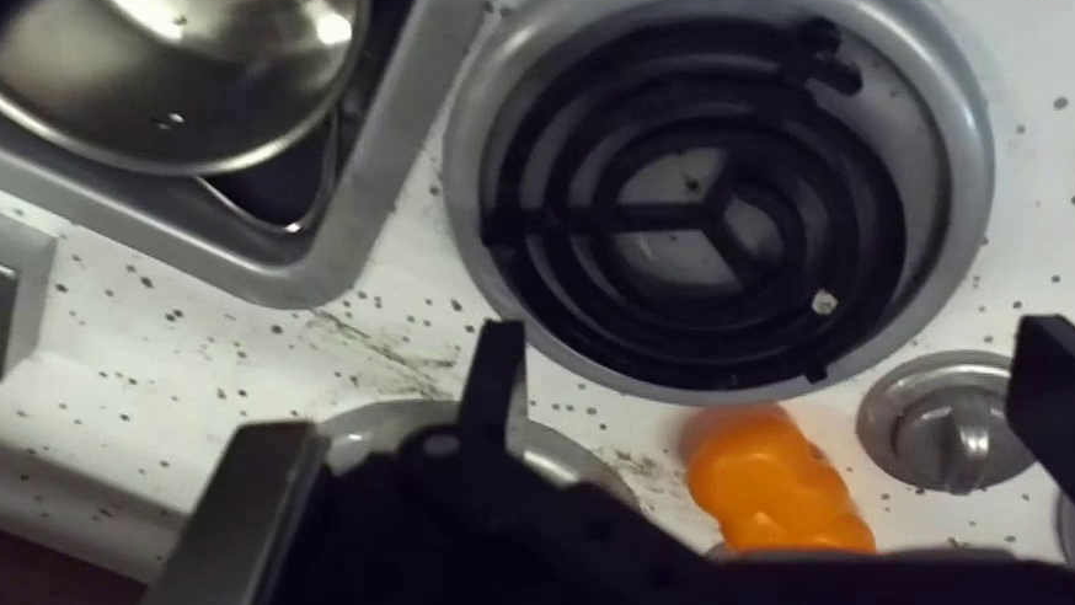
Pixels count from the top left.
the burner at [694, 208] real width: 10 centimetres
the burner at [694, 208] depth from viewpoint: 22 centimetres
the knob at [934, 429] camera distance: 25 centimetres
